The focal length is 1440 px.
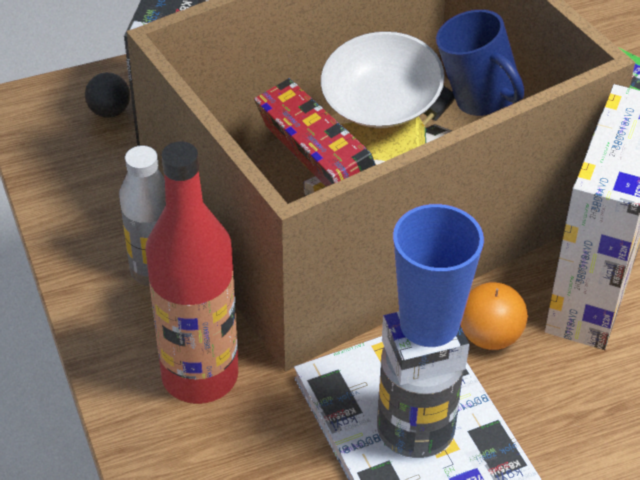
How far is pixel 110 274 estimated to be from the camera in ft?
4.92

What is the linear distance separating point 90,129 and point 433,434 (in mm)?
589

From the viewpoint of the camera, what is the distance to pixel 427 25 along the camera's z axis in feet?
5.41

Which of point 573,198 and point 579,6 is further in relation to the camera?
point 579,6

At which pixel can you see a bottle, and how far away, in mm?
(141, 206), 1402 mm

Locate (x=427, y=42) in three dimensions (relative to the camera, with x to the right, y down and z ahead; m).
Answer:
(0.125, -0.229, 1.668)

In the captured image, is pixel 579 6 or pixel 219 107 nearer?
pixel 219 107

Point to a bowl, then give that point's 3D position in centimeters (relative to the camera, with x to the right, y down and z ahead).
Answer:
(382, 79), at (6.5, -16.6, 148.8)

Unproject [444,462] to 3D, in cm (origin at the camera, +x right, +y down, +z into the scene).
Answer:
(11.5, 20.5, 132.5)

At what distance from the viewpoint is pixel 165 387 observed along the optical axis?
55.10 inches

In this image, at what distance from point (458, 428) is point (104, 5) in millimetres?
1744

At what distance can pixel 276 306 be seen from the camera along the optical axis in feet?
4.46

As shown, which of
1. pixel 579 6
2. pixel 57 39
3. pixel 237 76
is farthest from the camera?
pixel 57 39

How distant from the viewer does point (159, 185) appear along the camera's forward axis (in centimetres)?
140.2

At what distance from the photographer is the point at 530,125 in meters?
1.37

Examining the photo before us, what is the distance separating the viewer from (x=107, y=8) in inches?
112.74

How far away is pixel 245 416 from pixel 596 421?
0.34 m

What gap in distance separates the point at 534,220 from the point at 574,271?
0.13m

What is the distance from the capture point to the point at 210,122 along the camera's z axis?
1.33 meters
